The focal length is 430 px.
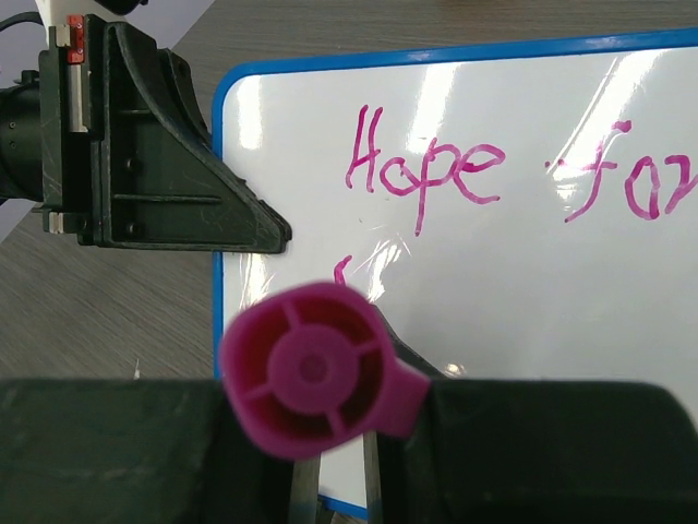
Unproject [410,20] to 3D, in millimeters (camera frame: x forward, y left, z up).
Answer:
(426, -60, 242)

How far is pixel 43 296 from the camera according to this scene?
0.420 meters

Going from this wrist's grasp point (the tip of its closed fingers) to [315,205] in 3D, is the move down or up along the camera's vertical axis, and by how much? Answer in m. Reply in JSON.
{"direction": "up", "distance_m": 0.043}

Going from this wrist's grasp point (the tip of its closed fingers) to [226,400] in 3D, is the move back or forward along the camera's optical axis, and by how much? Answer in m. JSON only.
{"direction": "back", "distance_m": 0.109}

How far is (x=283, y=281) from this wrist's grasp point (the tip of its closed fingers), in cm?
6.2

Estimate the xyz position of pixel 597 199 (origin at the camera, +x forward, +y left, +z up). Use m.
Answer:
(0.155, -0.090, 0.023)

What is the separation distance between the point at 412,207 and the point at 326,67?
0.072m

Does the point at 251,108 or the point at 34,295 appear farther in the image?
the point at 34,295

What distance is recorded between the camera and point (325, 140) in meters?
0.189

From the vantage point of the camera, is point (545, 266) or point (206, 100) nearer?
point (545, 266)

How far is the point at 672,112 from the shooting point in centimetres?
14.4

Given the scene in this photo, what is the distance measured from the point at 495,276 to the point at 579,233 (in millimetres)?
34

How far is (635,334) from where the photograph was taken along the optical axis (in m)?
0.154

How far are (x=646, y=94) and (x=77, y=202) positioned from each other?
23.0cm

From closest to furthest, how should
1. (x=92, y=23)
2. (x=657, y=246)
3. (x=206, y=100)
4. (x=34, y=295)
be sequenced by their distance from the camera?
1. (x=657, y=246)
2. (x=92, y=23)
3. (x=34, y=295)
4. (x=206, y=100)

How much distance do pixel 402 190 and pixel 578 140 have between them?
0.068 metres

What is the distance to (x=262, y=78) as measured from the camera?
195mm

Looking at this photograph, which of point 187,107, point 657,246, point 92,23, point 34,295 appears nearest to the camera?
point 657,246

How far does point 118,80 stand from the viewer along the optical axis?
190 mm

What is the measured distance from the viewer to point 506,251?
0.550 feet

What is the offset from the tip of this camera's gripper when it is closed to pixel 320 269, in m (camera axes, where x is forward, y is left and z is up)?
(0.047, 0.011, 0.014)

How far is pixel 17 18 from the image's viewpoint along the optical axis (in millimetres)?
188

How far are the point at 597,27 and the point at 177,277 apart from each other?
40.3 cm

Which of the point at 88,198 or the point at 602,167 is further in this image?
the point at 88,198

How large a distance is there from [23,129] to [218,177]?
0.306ft

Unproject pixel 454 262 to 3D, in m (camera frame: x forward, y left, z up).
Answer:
(0.175, -0.042, 0.000)

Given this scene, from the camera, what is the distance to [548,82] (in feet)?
0.512
